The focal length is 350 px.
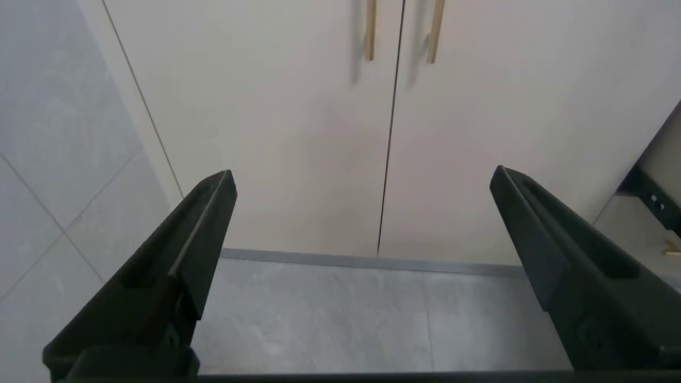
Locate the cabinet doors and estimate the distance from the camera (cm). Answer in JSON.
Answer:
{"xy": [399, 127], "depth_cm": 54.8}

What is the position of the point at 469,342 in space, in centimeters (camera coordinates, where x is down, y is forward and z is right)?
(32.5, 76.1, 29.0)

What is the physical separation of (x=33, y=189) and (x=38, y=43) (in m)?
0.17

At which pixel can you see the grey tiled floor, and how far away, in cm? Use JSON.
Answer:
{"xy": [351, 309], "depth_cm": 82.2}

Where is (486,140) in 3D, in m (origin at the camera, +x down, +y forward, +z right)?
(-0.087, 0.555, 0.238)

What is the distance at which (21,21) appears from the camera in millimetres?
379

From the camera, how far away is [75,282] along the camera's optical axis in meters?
0.47

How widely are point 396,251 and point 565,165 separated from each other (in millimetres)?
364

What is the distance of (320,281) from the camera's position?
87.4 centimetres

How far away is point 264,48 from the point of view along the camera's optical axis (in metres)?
0.47

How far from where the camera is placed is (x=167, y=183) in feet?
2.16

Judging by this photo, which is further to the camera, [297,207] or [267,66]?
[297,207]

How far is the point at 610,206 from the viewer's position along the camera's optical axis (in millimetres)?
632

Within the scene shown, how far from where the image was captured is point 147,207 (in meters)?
0.63

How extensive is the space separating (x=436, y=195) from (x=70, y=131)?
0.57 meters

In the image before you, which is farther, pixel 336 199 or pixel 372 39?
pixel 336 199

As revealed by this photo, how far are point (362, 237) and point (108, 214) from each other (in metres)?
0.46

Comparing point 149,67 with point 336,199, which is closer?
point 149,67

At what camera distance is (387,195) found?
25.66 inches
